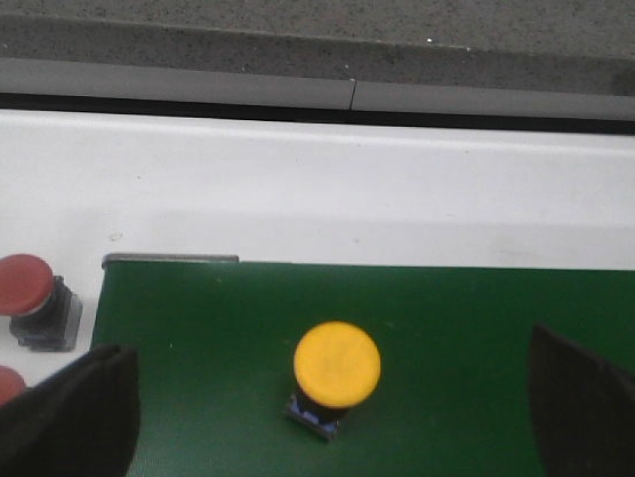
If a cloth were dragged sideways across the view toward the right, which would be the final one it met, the yellow button near column 337, row 363 or the red button near column 17, row 283?
the yellow button
Suppose the red button near column 17, row 283 is dragged straight away from the yellow button near column 337, row 363. Which way does it move in the camera's view, left or right?
left
